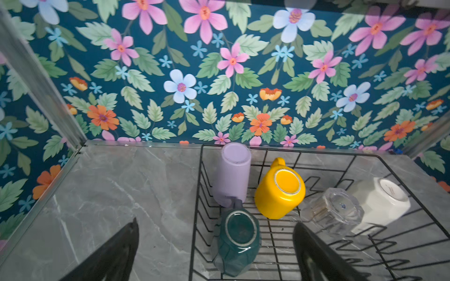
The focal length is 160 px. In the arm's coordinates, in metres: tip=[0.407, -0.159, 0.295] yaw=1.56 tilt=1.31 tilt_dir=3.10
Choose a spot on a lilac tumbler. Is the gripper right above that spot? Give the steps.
Lilac tumbler: at (230, 185)
Spot straight below the gripper: below the image
Gap right in the image ≈ 0.047 m
Gap up in the image ≈ 0.148 m
Image right, in the arm's axes = (cos(yaw), sin(yaw)) = (cos(1.56), sin(1.56)) = (0.011, 1.000)
Image up, in the arm's axes = (-sin(yaw), cos(yaw)) = (-1.000, 0.011)
Move = gap right × image right + gap up × image up = 0.047 × (0.011, 1.000) + 0.148 × (-1.000, 0.011) = (-0.147, 0.049) m
Target = tip + move = (0.407, -0.159) + (-0.147, 0.049) = (0.260, -0.110) m
Distance to move = √((-0.147)² + 0.049²) = 0.155 m
Lined up (within 0.02 m)? 0.155 ≥ 0.02, so no
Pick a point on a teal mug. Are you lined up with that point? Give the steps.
Teal mug: at (236, 239)
Spot straight below the gripper: below the image
Gap right in the image ≈ 0.043 m
Gap up in the image ≈ 0.043 m
Image right, in the arm's axes = (cos(yaw), sin(yaw)) = (cos(1.56), sin(1.56)) = (0.011, 1.000)
Image up, in the arm's axes = (-sin(yaw), cos(yaw)) = (-1.000, 0.011)
Move = gap right × image right + gap up × image up = 0.043 × (0.011, 1.000) + 0.043 × (-1.000, 0.011) = (-0.043, 0.043) m
Target = tip + move = (0.407, -0.159) + (-0.043, 0.043) = (0.364, -0.116) m
Distance to move = √((-0.043)² + 0.043²) = 0.061 m
Lined up (within 0.02 m)? 0.061 ≥ 0.02, so no
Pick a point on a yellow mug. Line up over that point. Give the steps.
Yellow mug: at (280, 192)
Spot straight below the gripper: below the image
Gap right in the image ≈ 0.136 m
Gap up in the image ≈ 0.121 m
Image right, in the arm's axes = (cos(yaw), sin(yaw)) = (cos(1.56), sin(1.56)) = (0.011, 1.000)
Image up, in the arm's axes = (-sin(yaw), cos(yaw)) = (-1.000, 0.011)
Move = gap right × image right + gap up × image up = 0.136 × (0.011, 1.000) + 0.121 × (-1.000, 0.011) = (-0.120, 0.137) m
Target = tip + move = (0.407, -0.159) + (-0.120, 0.137) = (0.287, -0.022) m
Distance to move = √((-0.120)² + 0.137²) = 0.182 m
Lined up before moving (within 0.02 m)? 0.182 ≥ 0.02, so no
